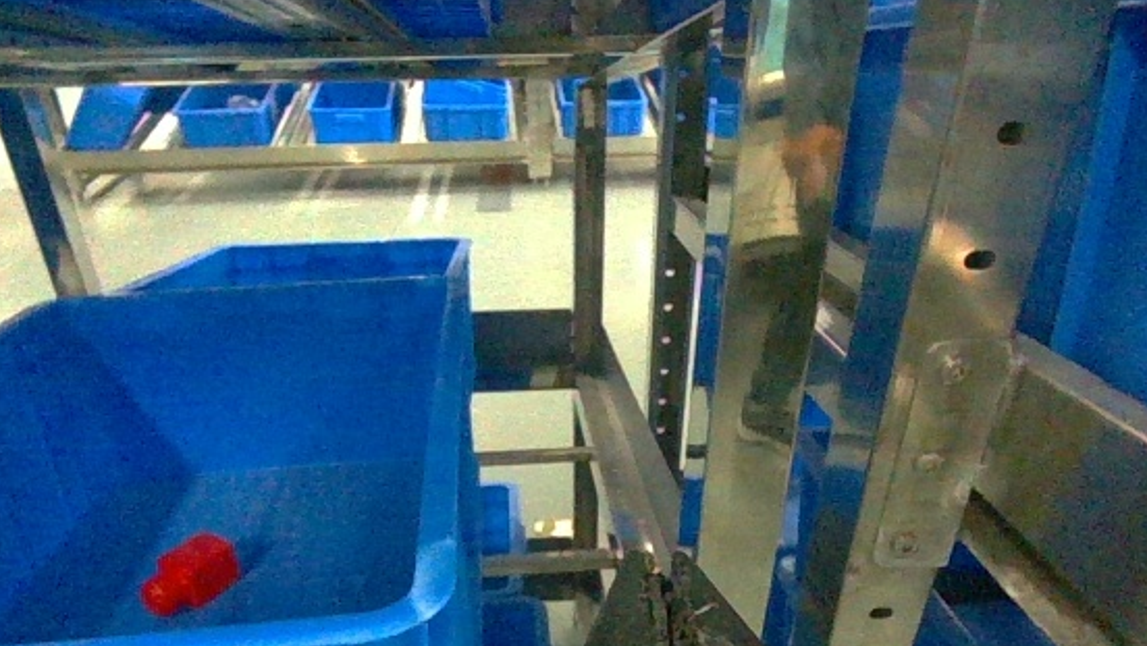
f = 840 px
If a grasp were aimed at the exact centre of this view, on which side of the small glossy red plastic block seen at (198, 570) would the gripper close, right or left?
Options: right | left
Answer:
right
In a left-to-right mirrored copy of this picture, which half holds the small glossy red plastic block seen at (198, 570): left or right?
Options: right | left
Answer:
right
